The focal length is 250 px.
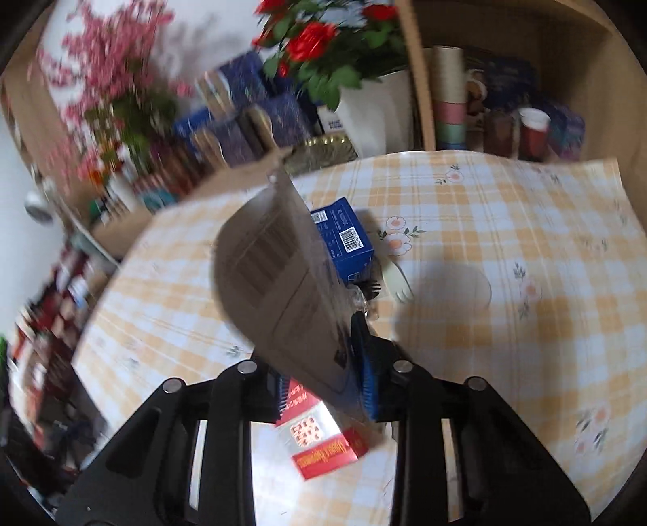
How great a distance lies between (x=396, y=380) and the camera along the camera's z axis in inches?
2.85

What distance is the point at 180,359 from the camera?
280 millimetres

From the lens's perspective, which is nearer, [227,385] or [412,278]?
[227,385]

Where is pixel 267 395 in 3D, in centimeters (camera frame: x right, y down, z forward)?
(-1.8, 4.2, 6.8)

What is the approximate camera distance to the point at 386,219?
334mm

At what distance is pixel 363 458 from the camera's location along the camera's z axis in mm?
160

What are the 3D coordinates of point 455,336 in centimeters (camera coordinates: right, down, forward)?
(12.5, 7.3, 20.6)

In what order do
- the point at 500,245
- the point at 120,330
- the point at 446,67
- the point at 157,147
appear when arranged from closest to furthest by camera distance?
the point at 500,245 → the point at 446,67 → the point at 120,330 → the point at 157,147

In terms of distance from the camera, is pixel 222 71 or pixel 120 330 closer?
pixel 120 330

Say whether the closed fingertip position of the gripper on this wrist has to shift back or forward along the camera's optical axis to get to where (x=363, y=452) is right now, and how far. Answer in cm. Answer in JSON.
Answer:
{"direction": "forward", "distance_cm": 2.5}

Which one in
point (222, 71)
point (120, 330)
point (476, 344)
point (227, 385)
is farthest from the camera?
point (222, 71)

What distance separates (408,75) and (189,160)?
740 millimetres

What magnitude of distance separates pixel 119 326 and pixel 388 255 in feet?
1.700

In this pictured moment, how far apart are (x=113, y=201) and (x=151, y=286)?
1.036m

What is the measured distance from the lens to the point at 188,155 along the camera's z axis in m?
0.727

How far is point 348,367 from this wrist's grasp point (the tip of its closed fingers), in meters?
0.038

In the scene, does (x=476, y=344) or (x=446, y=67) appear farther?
(x=446, y=67)

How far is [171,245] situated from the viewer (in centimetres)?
48.4

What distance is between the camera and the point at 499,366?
0.171 metres

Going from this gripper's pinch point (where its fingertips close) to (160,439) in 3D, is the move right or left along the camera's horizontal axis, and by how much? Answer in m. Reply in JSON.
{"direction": "left", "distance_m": 0.043}

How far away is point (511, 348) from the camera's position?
0.176 m

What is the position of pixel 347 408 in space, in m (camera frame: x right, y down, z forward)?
(0.009, 0.059, 0.086)

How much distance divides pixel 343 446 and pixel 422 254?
221 millimetres

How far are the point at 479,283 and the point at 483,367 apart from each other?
0.303 ft

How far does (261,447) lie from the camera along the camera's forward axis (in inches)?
7.31

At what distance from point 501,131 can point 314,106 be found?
1.636ft

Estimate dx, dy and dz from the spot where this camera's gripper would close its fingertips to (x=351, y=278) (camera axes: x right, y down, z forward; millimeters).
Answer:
(26, -18, 117)
